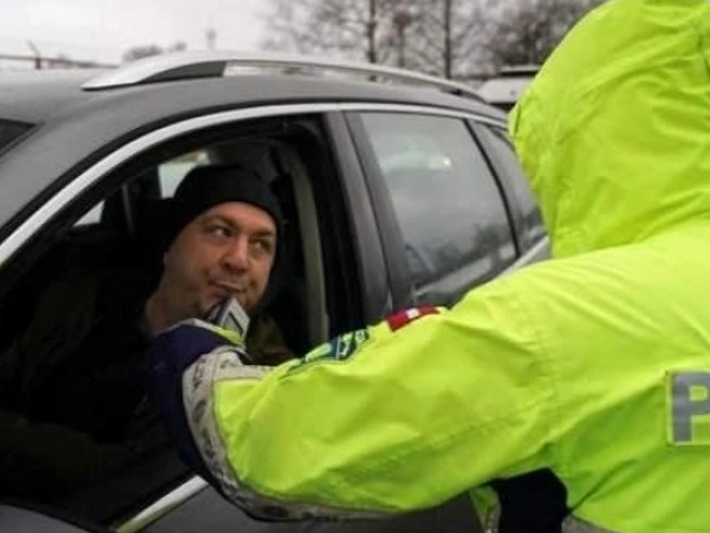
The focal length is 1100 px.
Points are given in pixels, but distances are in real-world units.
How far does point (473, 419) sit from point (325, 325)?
1.18 meters

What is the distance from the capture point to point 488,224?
337 centimetres

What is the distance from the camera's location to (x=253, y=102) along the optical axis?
2.07 meters

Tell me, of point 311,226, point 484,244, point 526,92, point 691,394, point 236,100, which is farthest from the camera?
point 484,244

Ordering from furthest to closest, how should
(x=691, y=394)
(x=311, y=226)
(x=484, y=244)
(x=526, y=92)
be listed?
(x=484, y=244) > (x=311, y=226) > (x=526, y=92) > (x=691, y=394)

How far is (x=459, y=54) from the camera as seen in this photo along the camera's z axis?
34158 mm

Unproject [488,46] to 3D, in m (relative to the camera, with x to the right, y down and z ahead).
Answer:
(4.26, -7.01, 34.90)

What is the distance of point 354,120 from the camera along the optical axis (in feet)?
8.03

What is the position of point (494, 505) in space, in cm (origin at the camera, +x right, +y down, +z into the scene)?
(19, 32, 147)

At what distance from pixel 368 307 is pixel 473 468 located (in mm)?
1055

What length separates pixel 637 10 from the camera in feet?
4.79

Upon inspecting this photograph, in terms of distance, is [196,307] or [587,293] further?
[196,307]

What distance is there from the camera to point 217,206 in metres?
2.33

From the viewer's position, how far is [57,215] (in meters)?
1.53

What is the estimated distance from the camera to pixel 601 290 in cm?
129

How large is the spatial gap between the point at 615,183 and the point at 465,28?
111ft

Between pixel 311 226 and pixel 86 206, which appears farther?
pixel 311 226

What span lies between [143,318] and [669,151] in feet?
4.34

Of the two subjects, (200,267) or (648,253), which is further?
(200,267)

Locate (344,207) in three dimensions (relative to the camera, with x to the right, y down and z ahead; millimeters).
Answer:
(-22, -127, 2356)

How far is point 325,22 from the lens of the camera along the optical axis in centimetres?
3222

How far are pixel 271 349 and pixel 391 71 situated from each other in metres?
1.01

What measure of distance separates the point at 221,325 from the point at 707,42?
2.87ft
